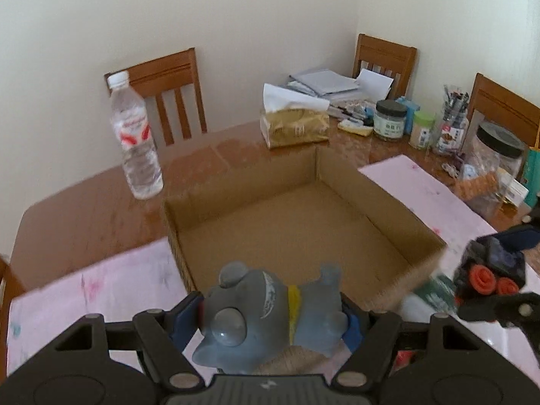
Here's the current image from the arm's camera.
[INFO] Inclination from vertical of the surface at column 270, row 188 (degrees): 4
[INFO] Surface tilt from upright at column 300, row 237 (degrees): 88
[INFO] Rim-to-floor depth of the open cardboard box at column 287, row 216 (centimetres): 6.1
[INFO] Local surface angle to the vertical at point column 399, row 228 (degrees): 0
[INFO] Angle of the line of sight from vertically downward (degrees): 51
